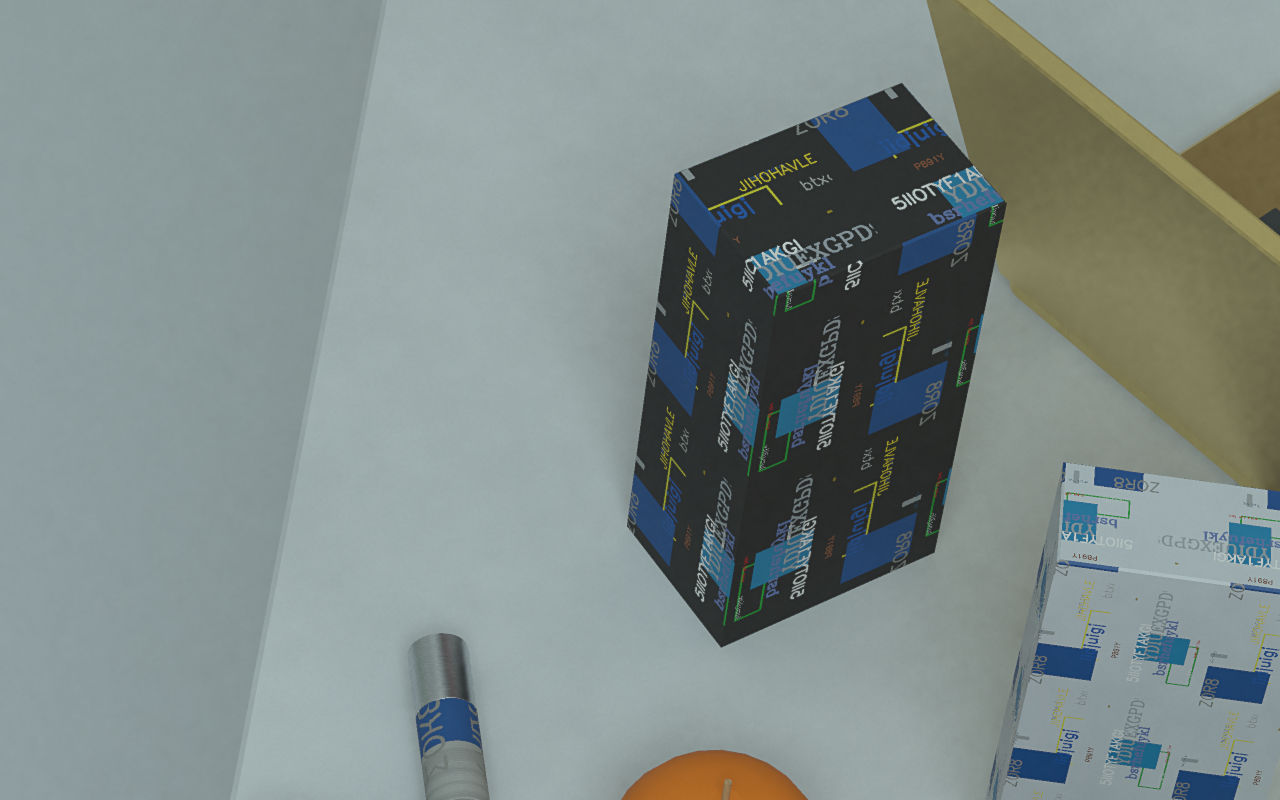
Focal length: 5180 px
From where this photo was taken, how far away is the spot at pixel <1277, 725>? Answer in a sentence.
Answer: As far as I can tell, the spot at pixel <1277, 725> is 1.64 m from the camera.
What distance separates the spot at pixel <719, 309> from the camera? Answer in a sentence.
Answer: The estimated depth of the spot at pixel <719, 309> from the camera is 1.69 m.
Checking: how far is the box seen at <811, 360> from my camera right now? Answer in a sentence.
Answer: As far as I can tell, the box seen at <811, 360> is 1.69 m from the camera.
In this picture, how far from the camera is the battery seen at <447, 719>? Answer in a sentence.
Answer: As far as I can tell, the battery seen at <447, 719> is 1.74 m from the camera.
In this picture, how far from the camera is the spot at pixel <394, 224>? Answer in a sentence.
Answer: From the viewpoint of this photo, the spot at pixel <394, 224> is 1.91 m away.
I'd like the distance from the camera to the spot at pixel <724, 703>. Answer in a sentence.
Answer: The range from the camera to the spot at pixel <724, 703> is 1.78 m.
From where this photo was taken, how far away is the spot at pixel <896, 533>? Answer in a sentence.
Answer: The spot at pixel <896, 533> lies at roughly 1.80 m from the camera.
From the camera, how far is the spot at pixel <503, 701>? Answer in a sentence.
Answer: The spot at pixel <503, 701> has a depth from the camera of 1.77 m.
